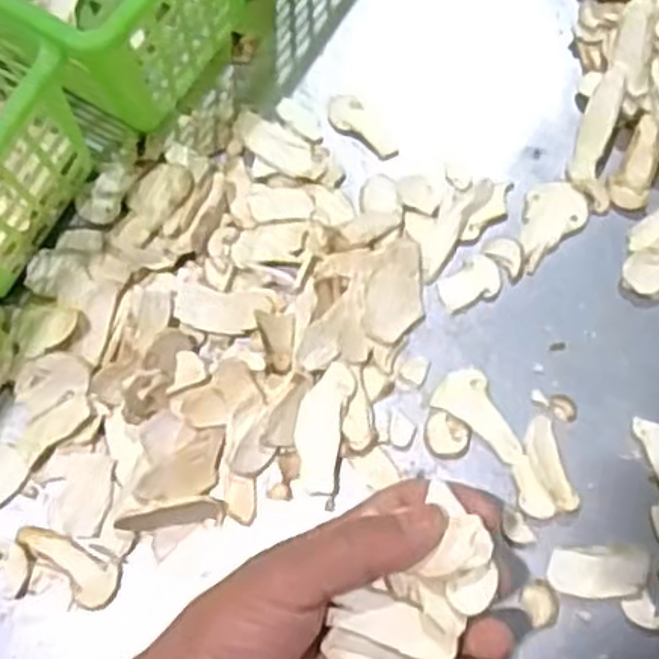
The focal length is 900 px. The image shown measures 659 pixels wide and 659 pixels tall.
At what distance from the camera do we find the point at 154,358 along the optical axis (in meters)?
0.409

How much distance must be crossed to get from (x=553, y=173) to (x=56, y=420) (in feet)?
0.867

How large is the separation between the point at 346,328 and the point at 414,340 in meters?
0.034

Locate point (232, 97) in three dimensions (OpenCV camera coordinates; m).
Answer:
(-0.050, -0.121, 0.462)

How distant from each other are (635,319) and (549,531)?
0.350ft

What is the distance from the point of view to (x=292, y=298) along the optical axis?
16.74 inches

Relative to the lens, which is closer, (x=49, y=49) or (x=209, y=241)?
(x=49, y=49)

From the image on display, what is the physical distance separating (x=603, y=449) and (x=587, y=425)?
0.013 m

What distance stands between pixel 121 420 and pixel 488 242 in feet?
0.625

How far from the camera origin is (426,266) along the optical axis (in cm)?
42.9

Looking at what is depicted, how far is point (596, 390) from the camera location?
16.18 inches

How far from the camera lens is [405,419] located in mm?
414

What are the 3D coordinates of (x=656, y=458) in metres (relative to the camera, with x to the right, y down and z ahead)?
(0.147, 0.058, 0.399)

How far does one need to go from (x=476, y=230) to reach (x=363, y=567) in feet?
0.585

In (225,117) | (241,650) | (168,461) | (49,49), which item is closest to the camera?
(241,650)

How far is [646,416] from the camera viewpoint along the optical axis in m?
0.405

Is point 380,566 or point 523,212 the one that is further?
point 523,212

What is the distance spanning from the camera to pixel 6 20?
14.28 inches

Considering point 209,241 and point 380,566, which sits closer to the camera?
point 380,566

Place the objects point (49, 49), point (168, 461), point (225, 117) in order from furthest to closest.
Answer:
point (225, 117) > point (168, 461) > point (49, 49)

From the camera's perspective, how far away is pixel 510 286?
0.424m

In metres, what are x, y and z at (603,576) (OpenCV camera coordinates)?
(0.118, 0.106, 0.386)

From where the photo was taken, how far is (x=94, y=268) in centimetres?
42.9
